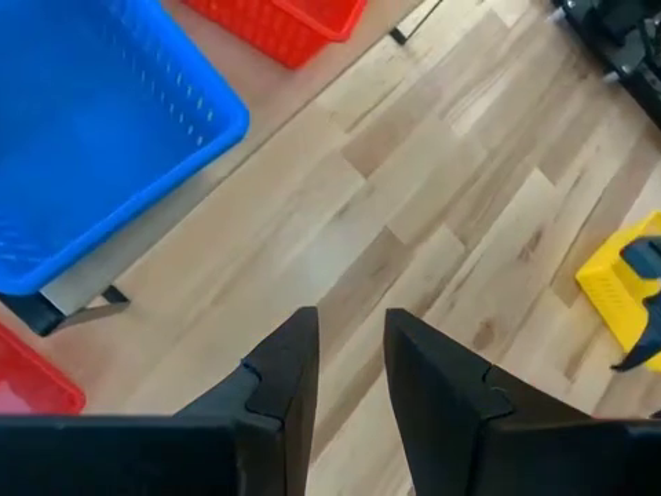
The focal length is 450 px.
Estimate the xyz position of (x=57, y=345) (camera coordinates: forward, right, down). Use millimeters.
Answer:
(325, -205, 73)

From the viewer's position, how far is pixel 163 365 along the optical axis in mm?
349

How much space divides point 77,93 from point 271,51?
0.350ft

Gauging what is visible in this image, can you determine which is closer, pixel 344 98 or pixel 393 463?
pixel 393 463

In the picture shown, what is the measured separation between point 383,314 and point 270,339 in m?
0.348

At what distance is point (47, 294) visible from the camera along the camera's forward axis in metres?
0.201

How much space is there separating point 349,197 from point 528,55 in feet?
1.035

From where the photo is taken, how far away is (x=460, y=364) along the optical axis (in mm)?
75

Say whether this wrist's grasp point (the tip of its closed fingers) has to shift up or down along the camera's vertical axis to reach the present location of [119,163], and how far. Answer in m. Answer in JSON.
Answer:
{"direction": "up", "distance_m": 0.062}

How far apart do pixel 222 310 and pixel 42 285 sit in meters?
0.223

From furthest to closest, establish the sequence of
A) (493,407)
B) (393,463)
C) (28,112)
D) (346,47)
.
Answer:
(393,463) → (346,47) → (28,112) → (493,407)

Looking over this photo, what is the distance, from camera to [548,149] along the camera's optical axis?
537 mm

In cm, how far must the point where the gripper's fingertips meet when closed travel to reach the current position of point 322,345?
29.6

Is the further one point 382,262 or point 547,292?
point 547,292

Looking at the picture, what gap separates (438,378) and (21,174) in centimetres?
21.3

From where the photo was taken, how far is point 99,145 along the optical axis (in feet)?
0.703

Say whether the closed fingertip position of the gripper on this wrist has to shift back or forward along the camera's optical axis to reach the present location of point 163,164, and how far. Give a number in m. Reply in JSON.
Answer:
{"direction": "forward", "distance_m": 0.111}

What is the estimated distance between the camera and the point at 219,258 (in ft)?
1.243

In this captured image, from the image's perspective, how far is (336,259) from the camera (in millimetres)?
417

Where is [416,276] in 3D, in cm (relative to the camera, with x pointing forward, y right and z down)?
(44.5, 8.5, 2.8)

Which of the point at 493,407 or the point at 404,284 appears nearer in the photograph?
the point at 493,407

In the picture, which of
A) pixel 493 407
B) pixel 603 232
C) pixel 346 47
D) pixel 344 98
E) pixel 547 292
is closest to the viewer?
pixel 493 407

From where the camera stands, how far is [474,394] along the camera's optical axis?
65 millimetres

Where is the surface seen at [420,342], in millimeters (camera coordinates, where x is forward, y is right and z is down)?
(85, 17, 18)

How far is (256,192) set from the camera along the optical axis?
0.401m

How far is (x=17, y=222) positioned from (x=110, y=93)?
0.252 ft

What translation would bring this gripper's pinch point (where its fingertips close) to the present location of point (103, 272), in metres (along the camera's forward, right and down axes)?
(0.104, -0.118, -0.008)
